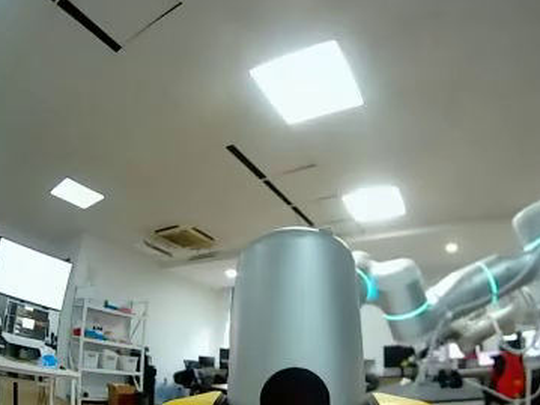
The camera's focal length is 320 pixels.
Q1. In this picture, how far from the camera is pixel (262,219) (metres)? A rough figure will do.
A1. 3.9

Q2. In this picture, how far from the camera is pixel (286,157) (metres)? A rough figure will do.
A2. 2.8

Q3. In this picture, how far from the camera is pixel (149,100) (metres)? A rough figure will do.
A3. 2.2

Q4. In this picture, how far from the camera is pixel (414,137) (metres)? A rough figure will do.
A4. 2.4

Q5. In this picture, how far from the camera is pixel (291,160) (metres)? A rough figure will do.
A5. 2.9

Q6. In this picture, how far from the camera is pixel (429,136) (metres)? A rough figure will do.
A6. 2.4

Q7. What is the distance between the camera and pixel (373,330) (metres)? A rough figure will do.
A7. 4.4

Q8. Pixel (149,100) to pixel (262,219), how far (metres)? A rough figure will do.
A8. 2.1

